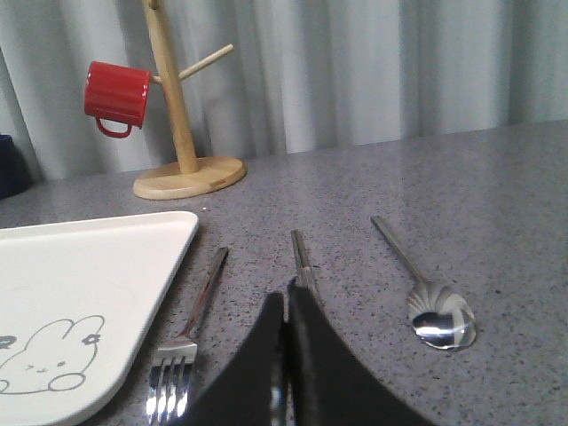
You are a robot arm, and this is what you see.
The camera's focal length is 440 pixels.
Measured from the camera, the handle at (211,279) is 33.8 cm away.
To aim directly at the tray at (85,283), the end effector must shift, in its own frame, down.
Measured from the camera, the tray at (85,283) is 35.6 cm away.
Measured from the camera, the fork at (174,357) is 24.4 cm away.
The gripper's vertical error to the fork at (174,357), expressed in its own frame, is 9.5 cm down.
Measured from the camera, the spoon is 25.9 cm away.
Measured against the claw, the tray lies left.
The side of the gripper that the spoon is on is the right.
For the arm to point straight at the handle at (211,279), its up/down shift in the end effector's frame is 10.3 cm down.
